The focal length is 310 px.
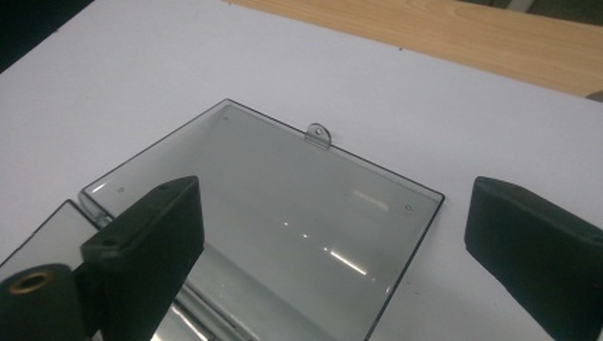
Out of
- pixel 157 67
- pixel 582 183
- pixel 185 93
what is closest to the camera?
pixel 582 183

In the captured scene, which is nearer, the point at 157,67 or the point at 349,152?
the point at 349,152

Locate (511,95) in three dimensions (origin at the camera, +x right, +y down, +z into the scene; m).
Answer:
(0.142, -0.050, 0.207)

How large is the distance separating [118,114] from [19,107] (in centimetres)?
13.3

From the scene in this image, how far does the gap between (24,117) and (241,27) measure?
0.776ft

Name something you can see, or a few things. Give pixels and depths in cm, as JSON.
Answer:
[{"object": "flat lid", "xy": [285, 213], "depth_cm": 19.9}]

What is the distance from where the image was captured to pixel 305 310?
0.551ft

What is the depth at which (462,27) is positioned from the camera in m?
0.272

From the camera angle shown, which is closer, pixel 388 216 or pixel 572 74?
pixel 388 216

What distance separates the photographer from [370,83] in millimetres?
238

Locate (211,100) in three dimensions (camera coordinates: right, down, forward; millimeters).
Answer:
(-78, -60, 266)

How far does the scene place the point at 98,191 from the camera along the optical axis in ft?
0.790

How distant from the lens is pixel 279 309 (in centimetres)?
17.1

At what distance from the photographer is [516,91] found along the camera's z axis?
208mm

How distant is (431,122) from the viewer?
0.210 meters

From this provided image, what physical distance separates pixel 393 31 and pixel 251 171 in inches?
7.49

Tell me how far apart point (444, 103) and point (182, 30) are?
10.82 inches

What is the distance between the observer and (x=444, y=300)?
157mm
